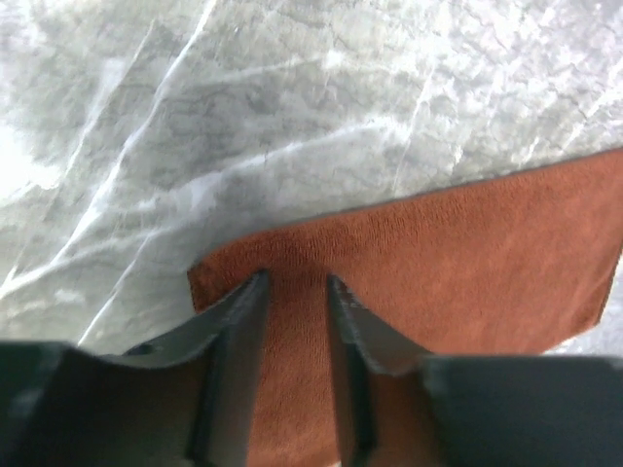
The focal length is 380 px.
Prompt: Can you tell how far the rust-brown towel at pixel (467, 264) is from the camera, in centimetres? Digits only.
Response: 21.0

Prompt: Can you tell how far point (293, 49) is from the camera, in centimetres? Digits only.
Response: 12.8

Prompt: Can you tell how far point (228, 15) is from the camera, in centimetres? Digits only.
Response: 11.5

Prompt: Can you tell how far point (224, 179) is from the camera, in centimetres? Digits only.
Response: 13.5

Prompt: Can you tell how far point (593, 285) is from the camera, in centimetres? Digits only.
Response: 28.5

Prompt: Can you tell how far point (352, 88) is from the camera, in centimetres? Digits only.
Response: 14.4

